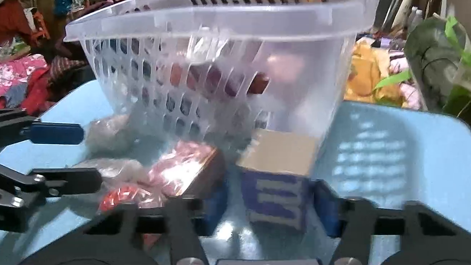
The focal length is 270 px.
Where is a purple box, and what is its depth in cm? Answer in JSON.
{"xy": [274, 188], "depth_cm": 12.7}
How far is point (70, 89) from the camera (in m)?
0.787
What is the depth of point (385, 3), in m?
2.169
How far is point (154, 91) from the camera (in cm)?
21.4
